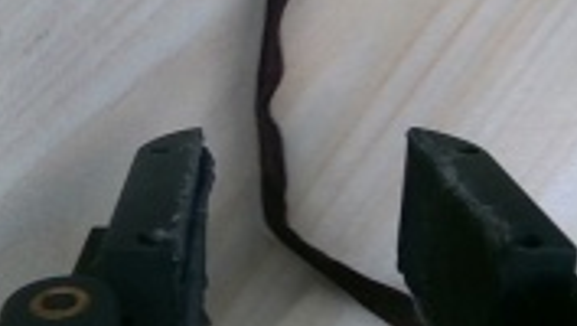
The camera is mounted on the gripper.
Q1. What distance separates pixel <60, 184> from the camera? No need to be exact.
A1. 13cm

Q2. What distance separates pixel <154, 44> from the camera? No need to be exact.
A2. 13cm

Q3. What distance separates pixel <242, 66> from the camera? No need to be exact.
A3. 13cm

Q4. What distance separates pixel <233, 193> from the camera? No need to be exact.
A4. 13cm

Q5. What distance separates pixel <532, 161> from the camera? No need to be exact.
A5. 14cm

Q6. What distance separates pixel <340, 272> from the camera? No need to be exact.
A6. 13cm

